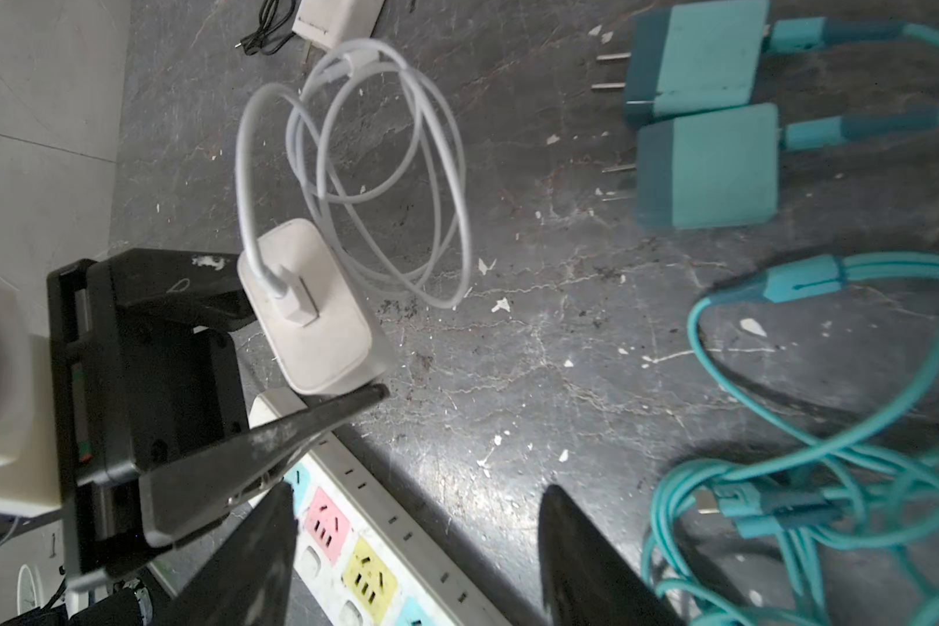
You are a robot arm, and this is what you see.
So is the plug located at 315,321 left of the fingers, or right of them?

My answer: left.

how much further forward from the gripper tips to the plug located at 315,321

3 centimetres from the fingertips.

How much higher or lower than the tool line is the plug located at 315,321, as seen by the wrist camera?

Estimate: 3 centimetres up.

